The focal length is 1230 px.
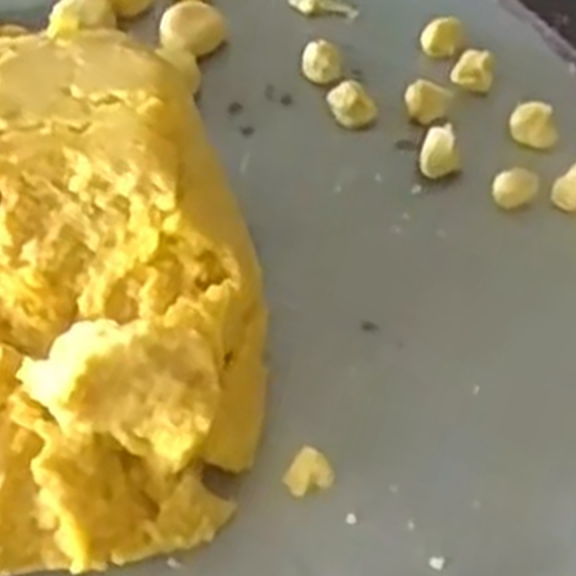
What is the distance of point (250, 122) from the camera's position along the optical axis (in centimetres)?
70.1

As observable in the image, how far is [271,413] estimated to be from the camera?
55.3 centimetres

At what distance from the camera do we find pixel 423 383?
575mm

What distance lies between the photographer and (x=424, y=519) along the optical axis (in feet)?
1.716

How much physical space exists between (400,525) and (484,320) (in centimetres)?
12.8

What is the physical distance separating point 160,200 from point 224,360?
72 millimetres

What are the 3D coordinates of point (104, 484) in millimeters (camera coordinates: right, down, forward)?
(-75, 80, 494)

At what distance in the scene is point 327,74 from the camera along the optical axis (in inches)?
28.29

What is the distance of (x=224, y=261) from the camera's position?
0.543m

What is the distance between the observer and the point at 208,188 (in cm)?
54.9

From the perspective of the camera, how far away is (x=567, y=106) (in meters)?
0.702

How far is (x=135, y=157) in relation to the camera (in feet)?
1.681

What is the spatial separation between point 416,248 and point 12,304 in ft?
0.695

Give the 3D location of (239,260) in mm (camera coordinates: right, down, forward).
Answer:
(-22, -12, 548)

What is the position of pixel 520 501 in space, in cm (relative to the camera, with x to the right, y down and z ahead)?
(9.9, 9.1, 53.2)
